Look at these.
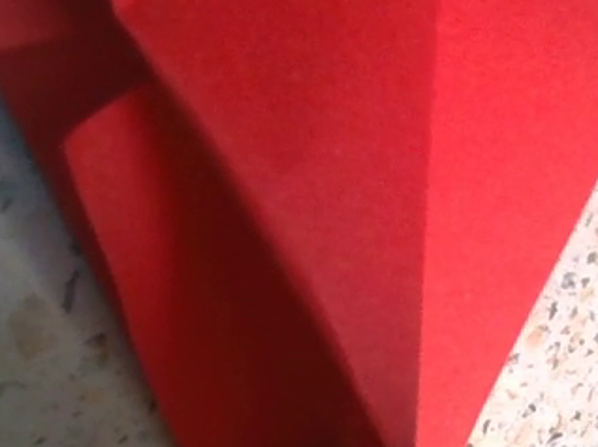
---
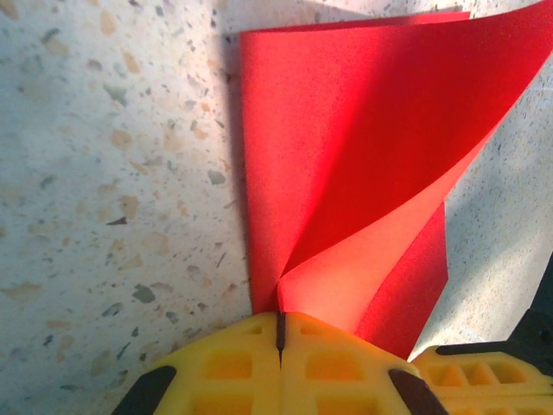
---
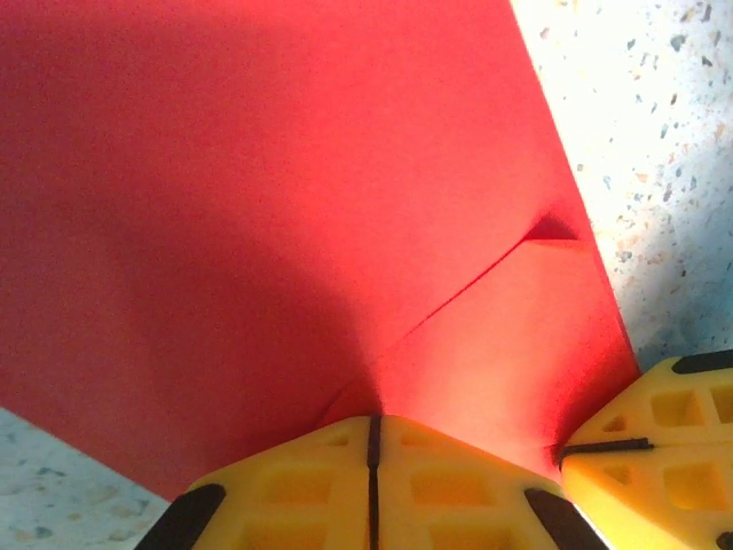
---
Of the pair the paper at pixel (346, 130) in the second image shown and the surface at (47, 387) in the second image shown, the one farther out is the paper at pixel (346, 130) in the second image shown.
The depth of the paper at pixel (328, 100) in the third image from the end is 7.0 centimeters.
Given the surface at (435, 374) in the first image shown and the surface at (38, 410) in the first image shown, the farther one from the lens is the surface at (435, 374) in the first image shown.
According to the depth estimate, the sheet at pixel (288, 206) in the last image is 7.2 centimeters from the camera.
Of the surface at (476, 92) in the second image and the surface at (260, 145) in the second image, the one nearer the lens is the surface at (260, 145) in the second image.
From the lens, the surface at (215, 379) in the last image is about 7.6 centimeters away.
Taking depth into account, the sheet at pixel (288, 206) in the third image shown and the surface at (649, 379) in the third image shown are 10.9 centimeters apart.
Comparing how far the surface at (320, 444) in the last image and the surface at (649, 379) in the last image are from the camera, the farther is the surface at (649, 379) in the last image.
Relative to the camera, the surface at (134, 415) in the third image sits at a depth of 7.2 centimeters.
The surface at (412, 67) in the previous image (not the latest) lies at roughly 8.6 centimeters from the camera.
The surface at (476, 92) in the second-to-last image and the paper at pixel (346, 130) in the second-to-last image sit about 4.2 centimeters from each other.
